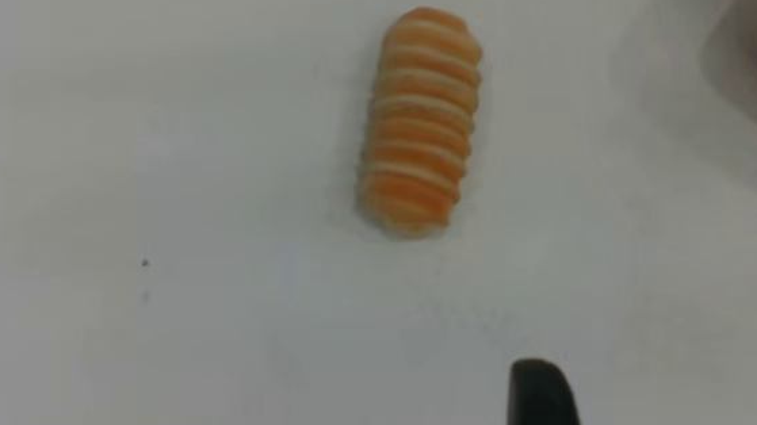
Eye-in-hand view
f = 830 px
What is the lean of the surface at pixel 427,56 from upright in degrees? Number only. 87
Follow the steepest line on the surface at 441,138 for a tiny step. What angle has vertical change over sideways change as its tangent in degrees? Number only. 22
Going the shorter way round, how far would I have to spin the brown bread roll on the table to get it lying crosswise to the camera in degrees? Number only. 81
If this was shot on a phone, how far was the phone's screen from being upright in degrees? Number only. 66
